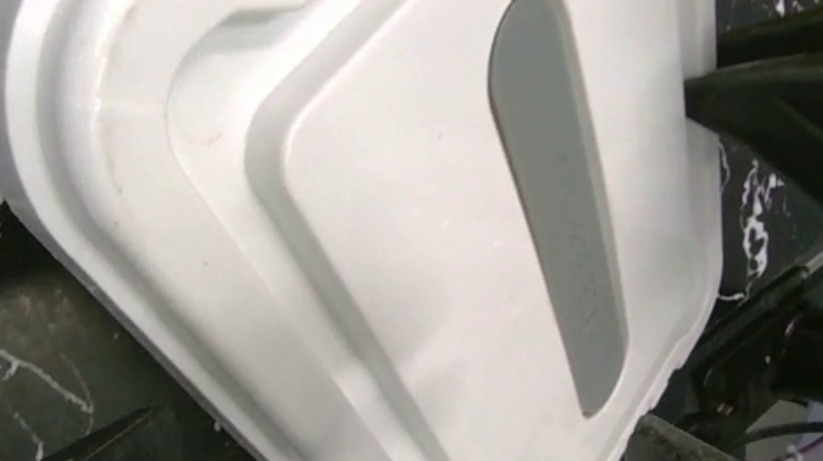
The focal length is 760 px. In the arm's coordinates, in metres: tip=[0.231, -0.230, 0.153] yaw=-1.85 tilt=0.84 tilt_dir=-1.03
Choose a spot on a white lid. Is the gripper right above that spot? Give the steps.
White lid: at (279, 67)
Where the gripper would land: (312, 369)
Gap right in the image ≈ -0.008 m
Gap up in the image ≈ 0.065 m
Image right, in the arm's axes = (cos(yaw), sin(yaw)) = (cos(-1.85), sin(-1.85)) = (-0.276, -0.961)
Image up, in the arm's axes = (-sin(yaw), cos(yaw)) = (0.961, -0.276)
Move = gap right × image right + gap up × image up = -0.008 × (-0.276, -0.961) + 0.065 × (0.961, -0.276) = (0.065, -0.010) m
Target = tip + move = (0.231, -0.230) + (0.065, -0.010) = (0.296, -0.240) m
Length of the move = √(0.065² + (-0.010)²) = 0.066 m
Lined up (within 0.02 m)? 0.066 ≥ 0.02, so no
